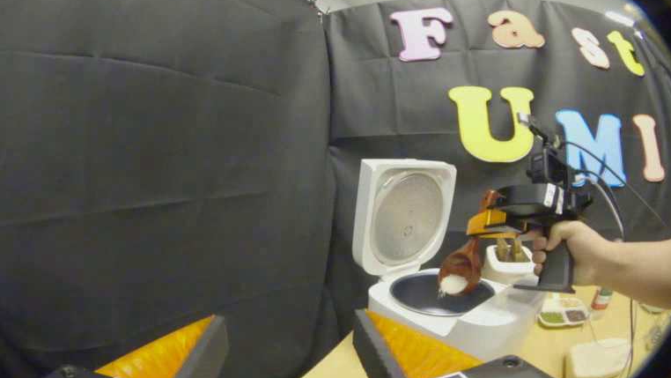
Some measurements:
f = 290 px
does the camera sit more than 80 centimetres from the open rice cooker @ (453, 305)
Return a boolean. False
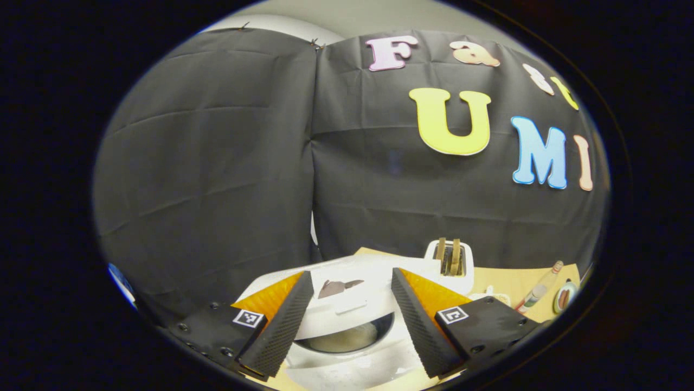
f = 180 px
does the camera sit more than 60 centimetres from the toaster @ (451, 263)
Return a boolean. False
